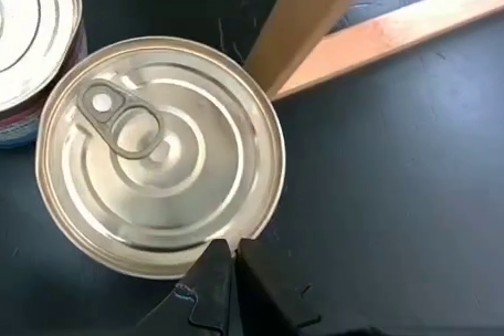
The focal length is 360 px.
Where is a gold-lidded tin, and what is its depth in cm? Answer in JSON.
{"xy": [160, 156], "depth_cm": 12.2}
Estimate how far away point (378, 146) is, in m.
0.182
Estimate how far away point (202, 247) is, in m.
0.115
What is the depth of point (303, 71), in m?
0.173
